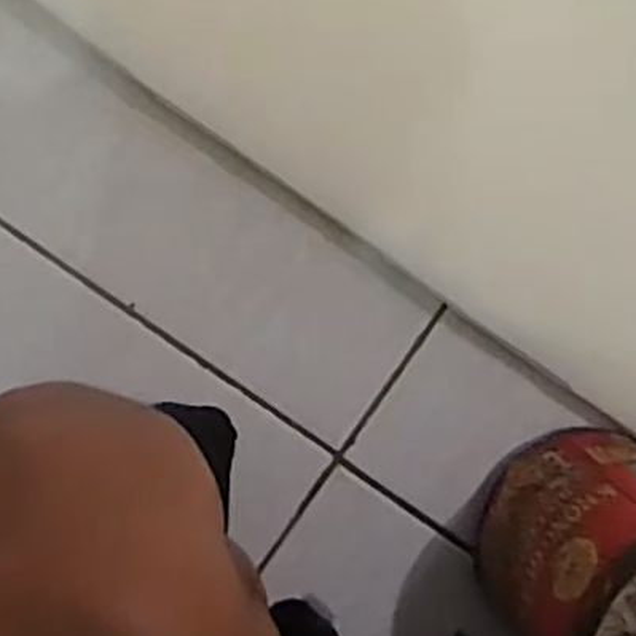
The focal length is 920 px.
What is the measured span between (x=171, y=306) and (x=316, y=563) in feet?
0.644

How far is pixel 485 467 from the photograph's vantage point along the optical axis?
0.644m

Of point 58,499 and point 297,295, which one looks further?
point 297,295

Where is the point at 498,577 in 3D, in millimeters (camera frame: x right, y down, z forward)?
(112, 161, 609)

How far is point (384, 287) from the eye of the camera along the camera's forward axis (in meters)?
0.607

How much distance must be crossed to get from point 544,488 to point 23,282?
0.348 m

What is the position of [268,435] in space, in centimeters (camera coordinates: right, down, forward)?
(-3.3, 7.5, 61.1)

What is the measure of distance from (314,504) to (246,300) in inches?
5.64

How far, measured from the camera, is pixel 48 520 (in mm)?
231

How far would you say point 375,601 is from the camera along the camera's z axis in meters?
0.644

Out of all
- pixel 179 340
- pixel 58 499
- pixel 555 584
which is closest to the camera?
pixel 58 499

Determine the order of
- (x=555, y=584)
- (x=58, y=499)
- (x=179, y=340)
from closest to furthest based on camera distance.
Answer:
(x=58, y=499) < (x=555, y=584) < (x=179, y=340)

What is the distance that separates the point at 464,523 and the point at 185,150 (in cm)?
31.1

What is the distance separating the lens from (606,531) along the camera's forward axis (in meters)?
0.528

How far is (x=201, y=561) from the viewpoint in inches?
9.52

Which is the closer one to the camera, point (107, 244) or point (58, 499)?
point (58, 499)

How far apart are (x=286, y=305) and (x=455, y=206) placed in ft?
0.415

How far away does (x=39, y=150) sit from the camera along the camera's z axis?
561 millimetres

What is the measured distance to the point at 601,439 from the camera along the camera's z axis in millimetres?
623

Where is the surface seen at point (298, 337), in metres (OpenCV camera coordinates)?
(-0.013, 0.011, 0.607)

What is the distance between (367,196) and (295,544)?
0.234m

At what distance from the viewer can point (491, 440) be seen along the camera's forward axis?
64.3cm
